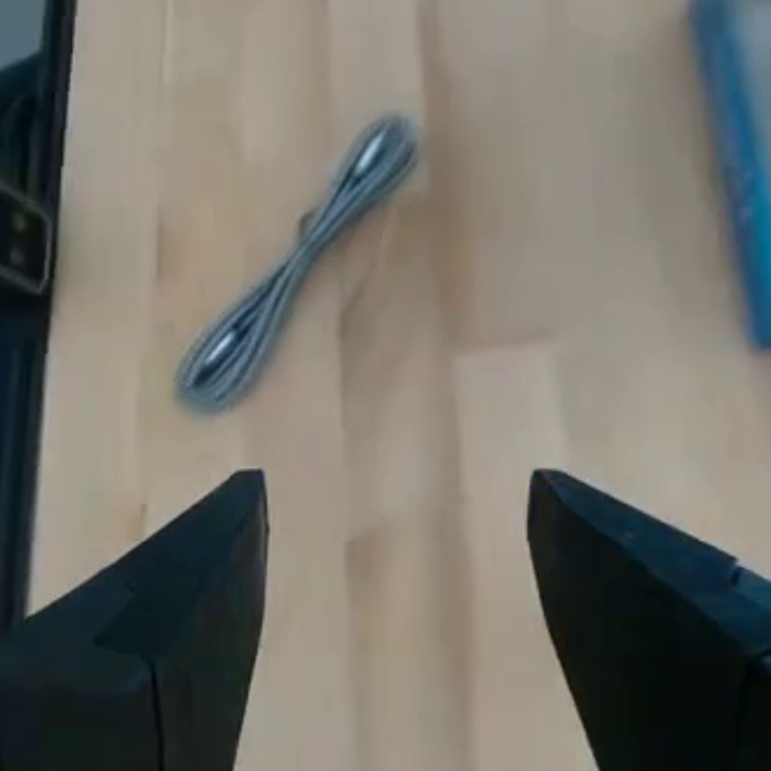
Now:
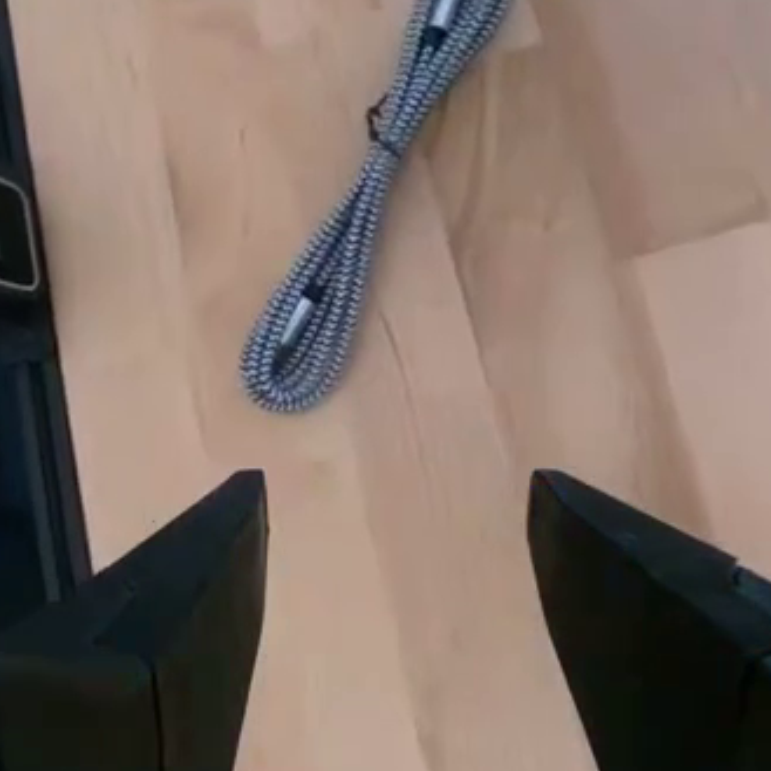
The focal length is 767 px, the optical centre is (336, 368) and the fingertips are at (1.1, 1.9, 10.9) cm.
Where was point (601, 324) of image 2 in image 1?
[426, 394]
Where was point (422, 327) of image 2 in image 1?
[307, 371]
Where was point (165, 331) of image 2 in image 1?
[129, 338]
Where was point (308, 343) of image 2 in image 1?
[226, 365]
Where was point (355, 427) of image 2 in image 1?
[245, 433]
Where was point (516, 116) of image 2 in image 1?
[401, 240]
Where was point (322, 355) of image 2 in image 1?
[234, 375]
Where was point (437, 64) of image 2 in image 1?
[350, 198]
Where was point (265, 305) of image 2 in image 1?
[203, 332]
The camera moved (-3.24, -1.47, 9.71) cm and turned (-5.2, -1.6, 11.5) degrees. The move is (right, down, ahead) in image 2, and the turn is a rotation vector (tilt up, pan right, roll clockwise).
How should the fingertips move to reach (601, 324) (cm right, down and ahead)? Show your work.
In image 1: (426, 394)
Lens distortion: small
With the camera's turn undone = (426, 394) rotated by (5.2, 1.6, -11.5) degrees = (444, 304)
Disparity in x = 444 - 601 = -157 px
Pixels from centre = 444 - 336 = 108 px
Depth = (focal length * move right - pixels from centre * move ahead) / disparity = (767 * (-3.24) - 108 * 9.71) / (-157) = (-2485.08 - 1048.68) / (-157) = -3533.76 / (-157) = 22.5 cm
Right of the camera = (x - centre x) * depth / focal length = (601 - 336) * 22.5 / 767 = 7.8 cm
Down from the camera = (y - centre y) * depth / focal length = (324 - 368) * 22.5 / 767 = -1.3 cm
Offset = (right, down, depth) - fingertips = (7.8, -1.3, 22.5) - (1.1, 1.9, 10.9) = (6.7, -3.2, 11.6) cm
Between the fingers? no
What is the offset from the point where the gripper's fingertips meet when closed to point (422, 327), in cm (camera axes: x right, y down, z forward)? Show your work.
In image 1: (307, 371)
Lens distortion: small
With the camera's turn undone = (307, 371) rotated by (5.2, 1.6, -11.5) degrees = (322, 305)
Disparity in x = 322 - 422 = -100 px
Pixels from centre = 322 - 336 = -14 px
Depth = (focal length * move right - pixels from centre * move ahead) / disparity = (767 * (-3.24) - (-14) * 9.71) / (-100) = (-2485.08 - (-135.94)) / (-100) = -2349.14 / (-100) = 23.5 cm
Right of the camera = (x - centre x) * depth / focal length = (422 - 336) * 23.5 / 767 = 2.6 cm
Down from the camera = (y - centre y) * depth / focal length = (327 - 368) * 23.5 / 767 = -1.3 cm
Offset = (right, down, depth) - fingertips = (2.6, -1.3, 23.5) - (1.1, 1.9, 10.9) = (1.5, -3.2, 12.6) cm
Between the fingers? no
